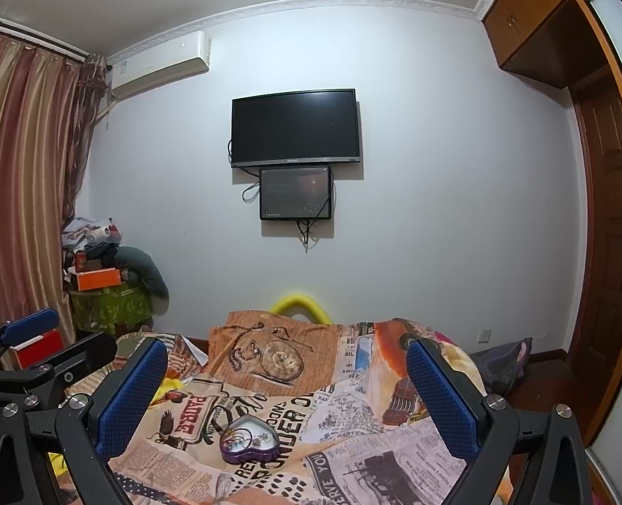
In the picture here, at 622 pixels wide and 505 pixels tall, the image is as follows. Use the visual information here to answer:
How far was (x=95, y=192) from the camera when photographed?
176.4cm

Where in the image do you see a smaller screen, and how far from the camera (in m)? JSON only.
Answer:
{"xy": [296, 193], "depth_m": 1.513}

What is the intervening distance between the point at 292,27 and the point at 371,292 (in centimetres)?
179.9

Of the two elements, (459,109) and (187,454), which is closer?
(187,454)

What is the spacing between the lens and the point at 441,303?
155.5 centimetres

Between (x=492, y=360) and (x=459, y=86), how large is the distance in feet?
5.388

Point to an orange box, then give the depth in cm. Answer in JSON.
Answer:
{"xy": [98, 278], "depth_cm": 129.1}

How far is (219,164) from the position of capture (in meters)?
1.624

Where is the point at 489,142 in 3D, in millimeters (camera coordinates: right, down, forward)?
(1118, -680, 1409)

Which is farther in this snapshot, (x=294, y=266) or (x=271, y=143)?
(x=294, y=266)

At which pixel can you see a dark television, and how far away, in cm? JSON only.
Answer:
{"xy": [296, 128], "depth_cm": 147.8}

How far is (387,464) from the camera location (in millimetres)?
340

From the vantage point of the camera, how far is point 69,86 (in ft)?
4.261

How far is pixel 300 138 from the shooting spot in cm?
148.2

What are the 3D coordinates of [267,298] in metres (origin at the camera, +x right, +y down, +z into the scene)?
(-0.259, 0.277, 1.678)

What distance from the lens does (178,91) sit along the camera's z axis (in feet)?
5.264

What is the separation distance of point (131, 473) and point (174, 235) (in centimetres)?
162.7

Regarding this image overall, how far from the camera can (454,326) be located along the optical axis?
5.119 ft

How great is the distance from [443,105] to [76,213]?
8.936 ft
